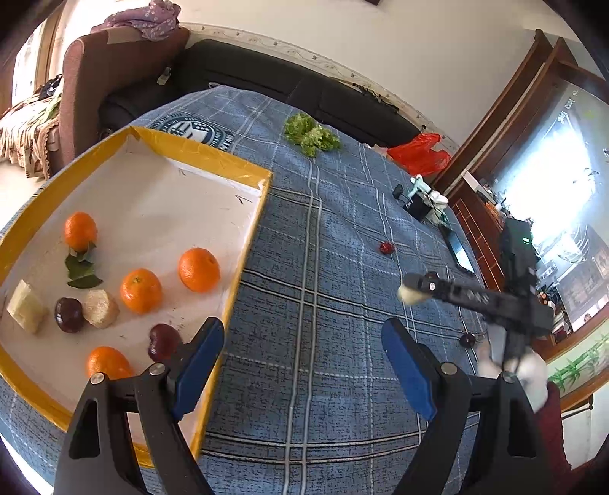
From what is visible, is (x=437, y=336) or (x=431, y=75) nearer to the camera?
(x=437, y=336)

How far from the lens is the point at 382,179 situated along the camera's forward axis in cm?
55.9

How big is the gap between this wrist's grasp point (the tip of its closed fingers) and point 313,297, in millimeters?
114

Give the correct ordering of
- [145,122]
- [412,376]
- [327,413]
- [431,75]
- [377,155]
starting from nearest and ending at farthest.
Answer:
[412,376] → [327,413] → [145,122] → [377,155] → [431,75]

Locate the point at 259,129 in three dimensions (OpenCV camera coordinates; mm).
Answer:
(-90, -260, 425)

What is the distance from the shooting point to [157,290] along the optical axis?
0.499ft

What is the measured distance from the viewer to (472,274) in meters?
0.467

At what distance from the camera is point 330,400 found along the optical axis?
7.08 inches

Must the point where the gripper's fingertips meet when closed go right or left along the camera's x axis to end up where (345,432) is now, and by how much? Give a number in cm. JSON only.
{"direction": "right", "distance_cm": 3.8}

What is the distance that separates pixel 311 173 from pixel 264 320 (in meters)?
0.280

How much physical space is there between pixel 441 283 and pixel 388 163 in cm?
55.9

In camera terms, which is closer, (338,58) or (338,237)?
(338,237)

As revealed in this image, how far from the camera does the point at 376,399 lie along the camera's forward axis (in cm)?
19.7

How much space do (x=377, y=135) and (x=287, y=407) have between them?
5.303 feet

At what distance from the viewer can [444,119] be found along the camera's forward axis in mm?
1375

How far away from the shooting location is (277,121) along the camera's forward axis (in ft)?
1.641

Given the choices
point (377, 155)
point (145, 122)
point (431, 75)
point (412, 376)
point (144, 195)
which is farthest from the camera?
point (431, 75)

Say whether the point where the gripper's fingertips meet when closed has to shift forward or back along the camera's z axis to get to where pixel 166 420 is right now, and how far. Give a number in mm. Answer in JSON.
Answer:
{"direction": "back", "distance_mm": 85}

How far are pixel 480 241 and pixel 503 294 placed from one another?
44.91 inches

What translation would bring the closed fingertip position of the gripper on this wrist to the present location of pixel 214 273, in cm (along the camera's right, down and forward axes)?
(-7.2, -2.0, 5.0)

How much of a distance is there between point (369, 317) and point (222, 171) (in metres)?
0.260

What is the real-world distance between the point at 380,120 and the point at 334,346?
156.2cm

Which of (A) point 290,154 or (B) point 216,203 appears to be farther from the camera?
(A) point 290,154

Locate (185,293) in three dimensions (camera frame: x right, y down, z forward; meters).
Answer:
(-0.101, 0.032, 0.181)

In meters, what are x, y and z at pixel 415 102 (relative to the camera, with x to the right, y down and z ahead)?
(0.839, -1.157, 1.331)

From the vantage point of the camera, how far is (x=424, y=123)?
56.17 inches

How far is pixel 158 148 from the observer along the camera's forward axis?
250 millimetres
